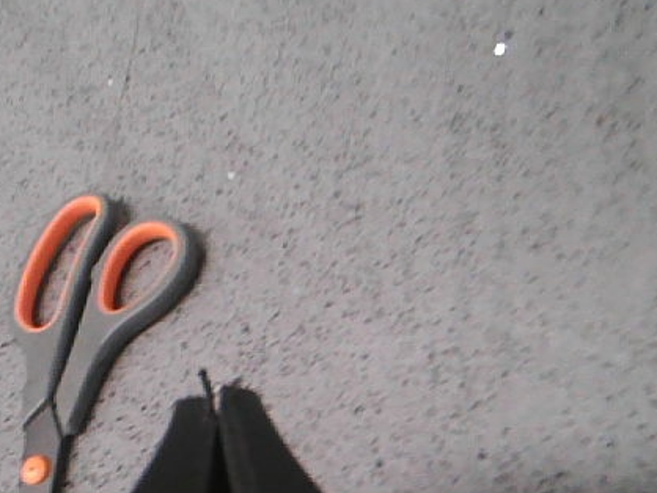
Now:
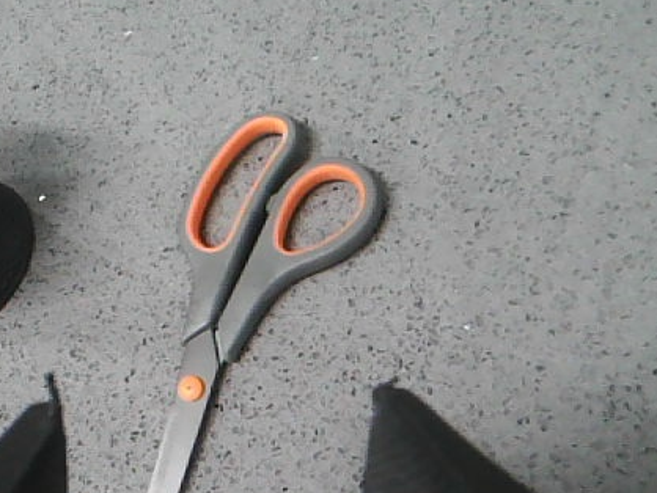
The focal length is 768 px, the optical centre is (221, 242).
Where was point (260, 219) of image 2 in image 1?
[84, 288]
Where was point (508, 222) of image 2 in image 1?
[311, 236]
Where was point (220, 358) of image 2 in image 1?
[63, 432]
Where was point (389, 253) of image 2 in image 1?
[211, 292]
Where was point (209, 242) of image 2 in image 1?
[42, 325]
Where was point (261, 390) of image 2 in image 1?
[109, 454]
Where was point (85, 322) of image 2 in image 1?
out of view
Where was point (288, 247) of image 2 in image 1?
[116, 308]
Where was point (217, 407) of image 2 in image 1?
[67, 485]
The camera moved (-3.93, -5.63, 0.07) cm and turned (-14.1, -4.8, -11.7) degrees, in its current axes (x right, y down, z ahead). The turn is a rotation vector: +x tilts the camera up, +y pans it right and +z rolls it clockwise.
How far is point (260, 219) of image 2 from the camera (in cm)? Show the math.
In image 1: (84, 288)
Lens distortion: small
Corrected for the turn = (84, 288) rotated by (14.1, 4.8, 11.7) degrees = (160, 76)
Shift in y = 76 - 219 = -143 px
Pixels from centre = 76 - 242 = -166 px
Depth = (focal length * move down - pixels from centre * move ahead) / shift = (768 * (-5.63) - (-166) * 0.07) / (-143) = (-4323.84 - (-11.62)) / (-143) = -4312.22 / (-143) = 30.2 cm
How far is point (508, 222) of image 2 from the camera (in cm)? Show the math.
In image 1: (311, 236)
Lens distortion: small
Corrected for the turn = (311, 236) rotated by (14.1, 4.8, 11.7) degrees = (400, 69)
Shift in y = 69 - 222 = -153 px
Pixels from centre = 69 - 242 = -173 px
Depth = (focal length * move down - pixels from centre * move ahead) / shift = (768 * (-5.63) - (-173) * 0.07) / (-153) = (-4323.84 - (-12.11)) / (-153) = -4311.73 / (-153) = 28.2 cm
